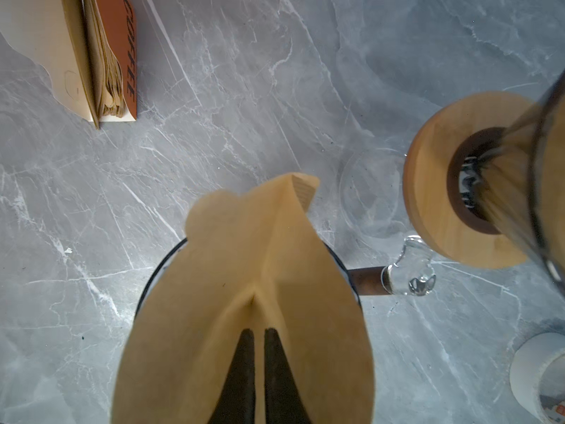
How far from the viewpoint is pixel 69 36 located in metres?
0.164

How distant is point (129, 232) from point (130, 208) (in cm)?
2.5

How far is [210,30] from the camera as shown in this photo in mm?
242

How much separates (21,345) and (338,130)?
41.4cm

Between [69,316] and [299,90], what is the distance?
343 mm

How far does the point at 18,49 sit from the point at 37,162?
0.383 feet

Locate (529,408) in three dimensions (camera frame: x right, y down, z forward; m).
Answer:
(0.278, 0.208, 0.300)

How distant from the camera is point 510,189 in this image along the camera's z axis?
0.341 ft

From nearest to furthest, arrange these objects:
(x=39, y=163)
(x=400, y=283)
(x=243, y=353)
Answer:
(x=243, y=353)
(x=400, y=283)
(x=39, y=163)

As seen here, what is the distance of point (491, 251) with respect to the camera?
0.510 ft

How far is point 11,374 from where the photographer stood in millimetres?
243

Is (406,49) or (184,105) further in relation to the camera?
(406,49)

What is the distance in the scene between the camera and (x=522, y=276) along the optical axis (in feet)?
0.984

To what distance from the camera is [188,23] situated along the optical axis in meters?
0.239

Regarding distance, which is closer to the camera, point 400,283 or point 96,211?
point 400,283

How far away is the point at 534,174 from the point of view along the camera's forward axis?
0.285 feet

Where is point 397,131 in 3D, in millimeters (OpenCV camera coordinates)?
(125, -84, 272)
